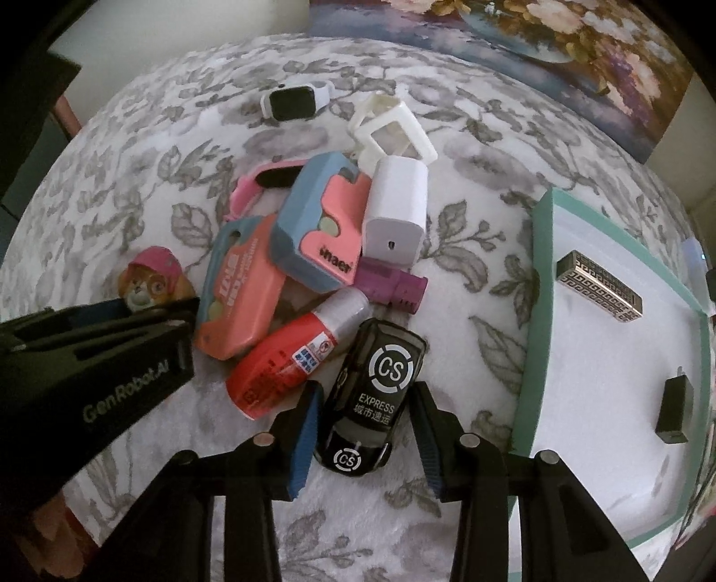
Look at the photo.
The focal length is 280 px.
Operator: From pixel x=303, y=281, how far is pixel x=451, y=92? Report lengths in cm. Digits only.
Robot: 25.4
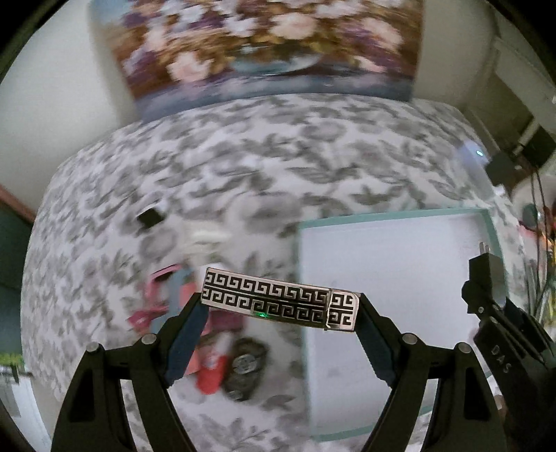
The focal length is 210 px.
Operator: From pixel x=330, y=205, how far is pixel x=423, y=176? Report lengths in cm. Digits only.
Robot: 16.3
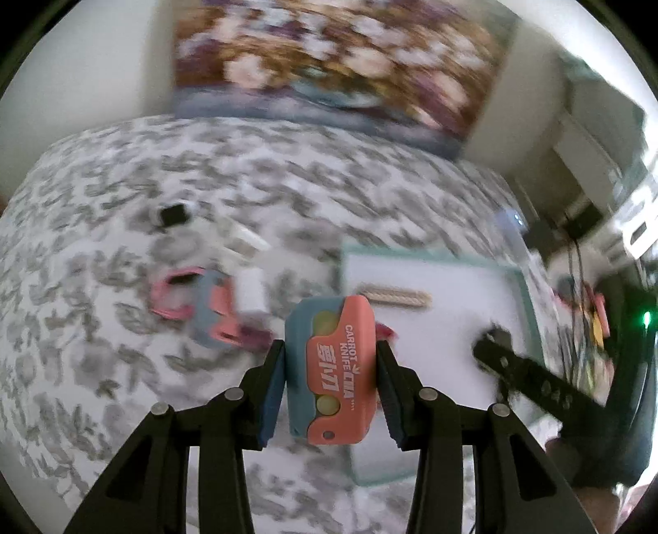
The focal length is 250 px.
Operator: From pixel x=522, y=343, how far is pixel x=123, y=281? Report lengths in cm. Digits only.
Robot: 52.5
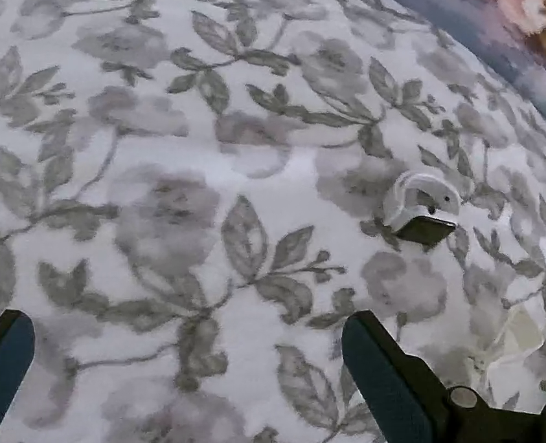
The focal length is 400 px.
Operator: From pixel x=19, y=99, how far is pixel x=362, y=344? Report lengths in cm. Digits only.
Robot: 25.9
